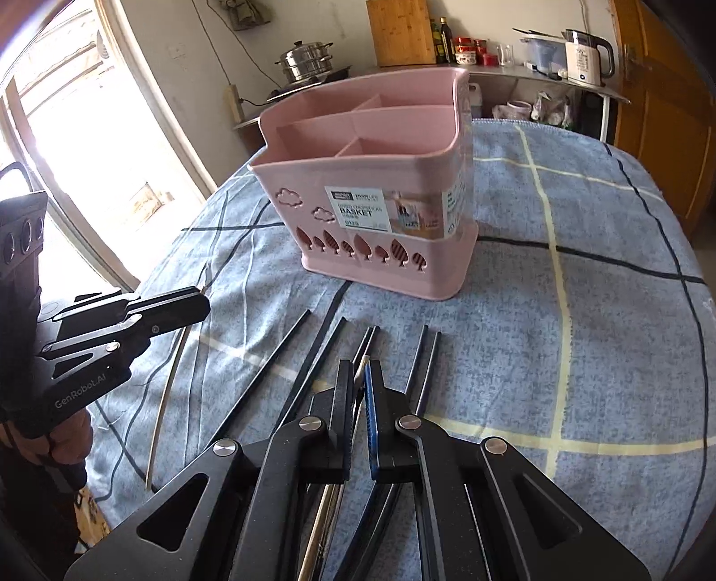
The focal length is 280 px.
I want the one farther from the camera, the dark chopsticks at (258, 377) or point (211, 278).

point (211, 278)

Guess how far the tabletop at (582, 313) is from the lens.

144 mm

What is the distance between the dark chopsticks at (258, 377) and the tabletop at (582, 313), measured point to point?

240 mm

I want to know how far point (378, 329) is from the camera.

188 mm

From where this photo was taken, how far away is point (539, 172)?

249 mm

